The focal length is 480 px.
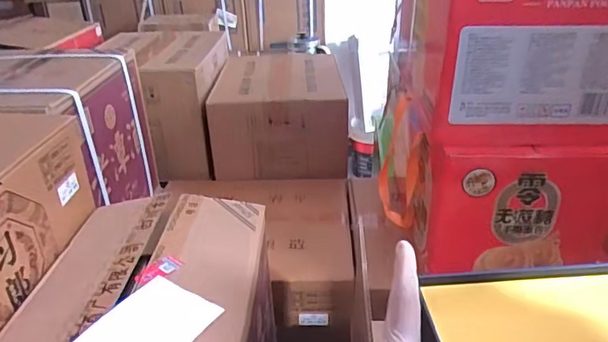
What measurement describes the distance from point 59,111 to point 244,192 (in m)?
0.48

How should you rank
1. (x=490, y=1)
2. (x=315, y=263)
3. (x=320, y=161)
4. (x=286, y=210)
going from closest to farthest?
(x=490, y=1) → (x=315, y=263) → (x=286, y=210) → (x=320, y=161)

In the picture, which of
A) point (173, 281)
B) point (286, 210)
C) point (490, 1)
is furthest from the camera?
point (286, 210)

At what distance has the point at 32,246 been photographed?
54.2 cm

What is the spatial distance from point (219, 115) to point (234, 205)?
0.48 meters

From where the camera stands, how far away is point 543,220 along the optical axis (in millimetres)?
688

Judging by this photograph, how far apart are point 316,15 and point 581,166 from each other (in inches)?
75.25

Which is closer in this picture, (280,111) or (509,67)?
(509,67)

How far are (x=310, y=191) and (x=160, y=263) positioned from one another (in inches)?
22.87

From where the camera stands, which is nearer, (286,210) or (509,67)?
(509,67)

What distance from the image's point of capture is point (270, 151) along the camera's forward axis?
1.12m

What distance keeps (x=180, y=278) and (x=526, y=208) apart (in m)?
0.48

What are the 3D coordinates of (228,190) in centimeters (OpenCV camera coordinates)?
(-17.2, 4.4, 109.4)

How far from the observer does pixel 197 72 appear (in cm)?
108.8

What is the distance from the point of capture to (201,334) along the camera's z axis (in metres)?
0.45

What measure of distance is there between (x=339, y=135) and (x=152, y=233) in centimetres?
62.0

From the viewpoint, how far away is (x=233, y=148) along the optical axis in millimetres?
1114

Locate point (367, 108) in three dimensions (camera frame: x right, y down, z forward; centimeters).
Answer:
(31.5, -31.2, 239.9)

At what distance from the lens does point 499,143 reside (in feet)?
2.17

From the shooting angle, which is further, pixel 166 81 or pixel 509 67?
pixel 166 81

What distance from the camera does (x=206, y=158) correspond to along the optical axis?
3.750 feet

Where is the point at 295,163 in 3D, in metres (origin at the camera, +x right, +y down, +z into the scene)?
(-0.020, -0.018, 1.132)

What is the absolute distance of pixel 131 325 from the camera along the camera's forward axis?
1.447 feet
